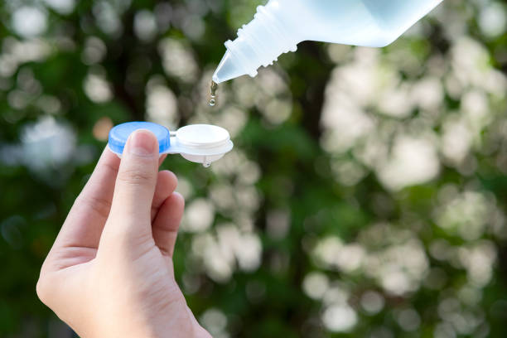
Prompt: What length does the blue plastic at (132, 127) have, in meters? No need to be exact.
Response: It comes to about 0.03 m.

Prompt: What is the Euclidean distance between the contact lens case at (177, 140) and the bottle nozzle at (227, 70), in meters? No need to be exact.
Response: I'd say 0.05 m.

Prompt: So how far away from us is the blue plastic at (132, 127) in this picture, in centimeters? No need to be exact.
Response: 40 cm, roughly.

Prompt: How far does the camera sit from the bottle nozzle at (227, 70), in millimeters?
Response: Close to 373 mm.

